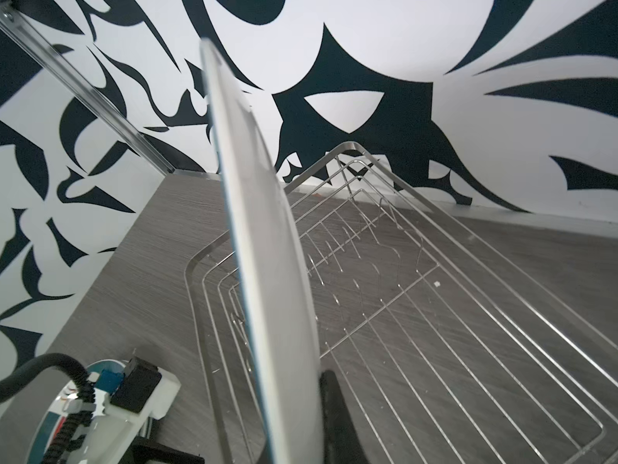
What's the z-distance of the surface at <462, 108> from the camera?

Maybe 30.3 centimeters.

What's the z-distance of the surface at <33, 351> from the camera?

Maybe 60.4 centimeters.

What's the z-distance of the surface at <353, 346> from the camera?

Maybe 35.2 centimeters.

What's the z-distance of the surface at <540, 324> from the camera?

Maybe 29.4 centimeters.

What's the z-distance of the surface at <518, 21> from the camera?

Maybe 22.6 centimeters.

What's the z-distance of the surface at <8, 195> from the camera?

Maybe 53.2 centimeters.

